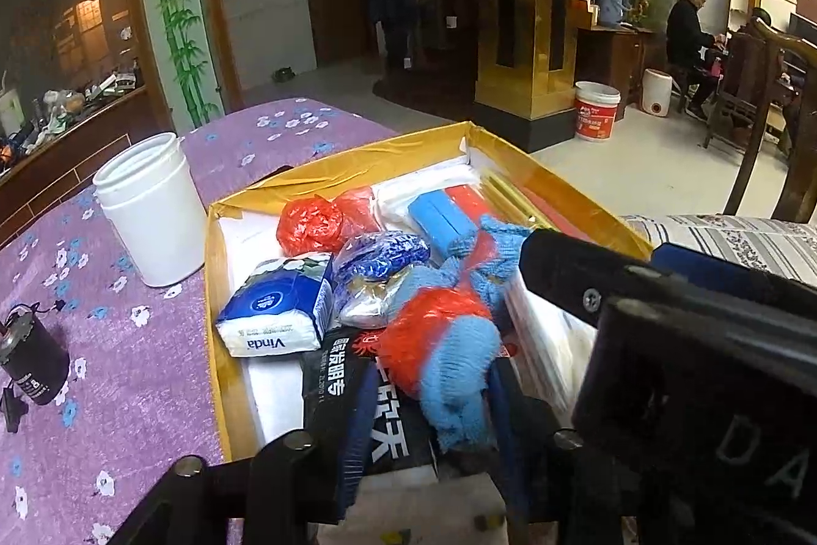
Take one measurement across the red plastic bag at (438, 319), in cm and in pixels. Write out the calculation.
Actual size ≈ 4.4 cm
Endpoints: (389, 372), (469, 288)
Size in the image = sqrt((469 - 389)^2 + (372 - 288)^2) = 116 px
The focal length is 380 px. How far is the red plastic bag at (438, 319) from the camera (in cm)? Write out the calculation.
Distance = focal length * actual size / size in the image = 380 * 4.4 / 116 = 14.4 cm
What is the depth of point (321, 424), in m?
0.08
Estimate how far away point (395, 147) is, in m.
0.30
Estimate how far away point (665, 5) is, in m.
2.52
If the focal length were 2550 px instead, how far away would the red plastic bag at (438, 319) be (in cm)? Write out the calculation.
Distance = focal length * actual size / size in the image = 2550 * 4.4 / 116 = 96.7 cm
